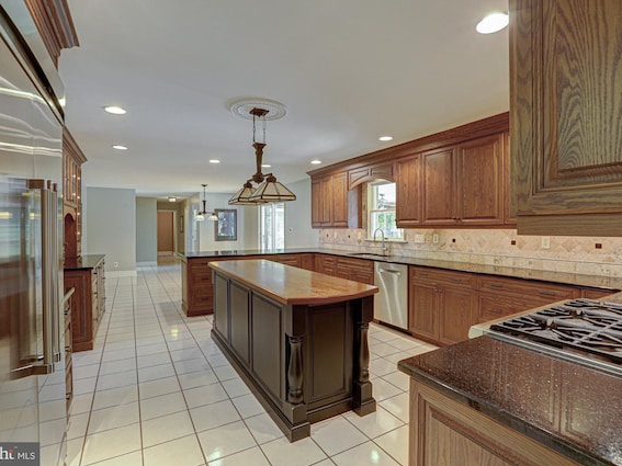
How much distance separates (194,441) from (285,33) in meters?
2.46

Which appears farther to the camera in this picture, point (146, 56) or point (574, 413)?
point (146, 56)

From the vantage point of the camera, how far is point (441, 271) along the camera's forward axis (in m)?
3.50

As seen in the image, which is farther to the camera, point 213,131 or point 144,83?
point 213,131

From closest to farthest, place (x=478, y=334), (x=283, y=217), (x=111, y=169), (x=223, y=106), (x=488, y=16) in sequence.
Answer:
1. (x=478, y=334)
2. (x=488, y=16)
3. (x=223, y=106)
4. (x=111, y=169)
5. (x=283, y=217)

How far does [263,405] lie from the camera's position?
2.41m

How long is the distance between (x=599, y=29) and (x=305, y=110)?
247 centimetres

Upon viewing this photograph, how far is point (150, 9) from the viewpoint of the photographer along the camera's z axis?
5.41 ft

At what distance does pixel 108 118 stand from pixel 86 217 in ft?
19.9

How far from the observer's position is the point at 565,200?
2.80 feet

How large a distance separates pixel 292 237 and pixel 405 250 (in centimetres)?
401

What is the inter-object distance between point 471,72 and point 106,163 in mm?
5516

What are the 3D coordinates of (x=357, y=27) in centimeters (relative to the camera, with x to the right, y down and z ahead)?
(25, -111, 180)

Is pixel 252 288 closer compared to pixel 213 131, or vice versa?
pixel 252 288

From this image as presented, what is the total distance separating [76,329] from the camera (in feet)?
11.6

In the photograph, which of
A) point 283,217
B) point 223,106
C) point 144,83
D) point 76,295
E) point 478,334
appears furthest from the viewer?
point 283,217

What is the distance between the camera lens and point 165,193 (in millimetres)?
10281

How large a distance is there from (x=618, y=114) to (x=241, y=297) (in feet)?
8.91

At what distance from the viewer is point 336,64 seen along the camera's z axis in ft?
7.20

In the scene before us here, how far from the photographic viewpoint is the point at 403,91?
8.65 ft

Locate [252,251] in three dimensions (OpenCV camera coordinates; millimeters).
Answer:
(-1007, 323, 5758)

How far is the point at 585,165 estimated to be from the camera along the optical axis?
816mm

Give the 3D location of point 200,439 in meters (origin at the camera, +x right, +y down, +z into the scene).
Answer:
(-0.68, 1.28, 2.06)
